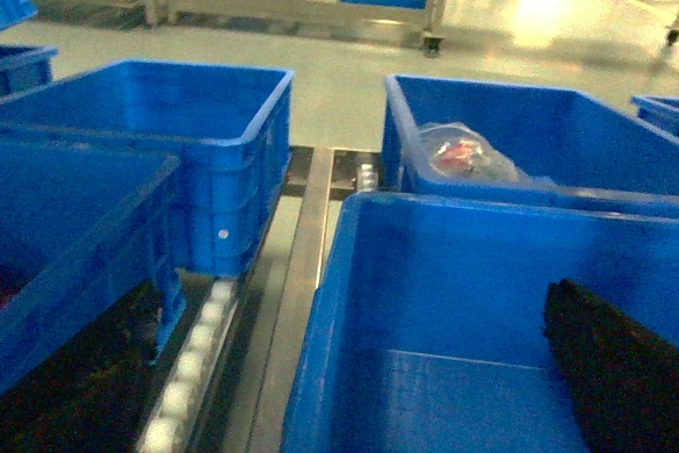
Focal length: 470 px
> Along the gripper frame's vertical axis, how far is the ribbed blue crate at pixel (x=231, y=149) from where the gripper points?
0.130 meters down
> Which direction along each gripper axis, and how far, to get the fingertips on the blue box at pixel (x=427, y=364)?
0.093 meters right, 0.283 meters down, 0.214 meters forward
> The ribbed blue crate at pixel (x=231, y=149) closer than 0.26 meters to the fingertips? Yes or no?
no
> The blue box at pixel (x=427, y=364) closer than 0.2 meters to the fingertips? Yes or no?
no
